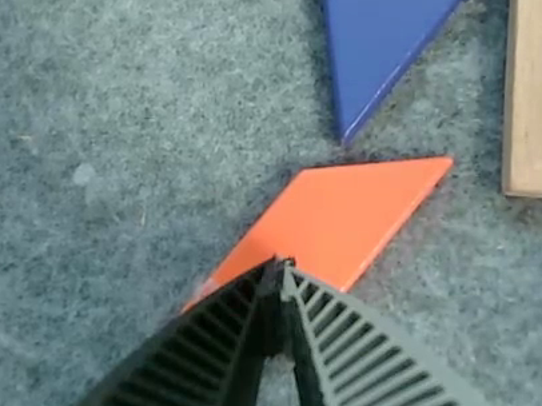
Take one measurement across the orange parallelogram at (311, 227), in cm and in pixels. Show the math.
True size ~ 2.5 cm
Endpoints: (277, 197), (363, 271)
Apparent size = sqrt((363 - 277)**2 + (271 - 197)**2) = 113 px
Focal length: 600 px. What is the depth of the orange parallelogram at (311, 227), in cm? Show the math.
Distance = focal length * true size / apparent size = 600 * 2.5 / 113 = 13.3 cm
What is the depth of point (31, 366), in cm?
14.2
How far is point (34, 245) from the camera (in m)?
0.15
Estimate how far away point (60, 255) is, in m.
0.15
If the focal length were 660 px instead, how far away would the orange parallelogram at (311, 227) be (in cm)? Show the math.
Distance = focal length * true size / apparent size = 660 * 2.5 / 113 = 14.6 cm
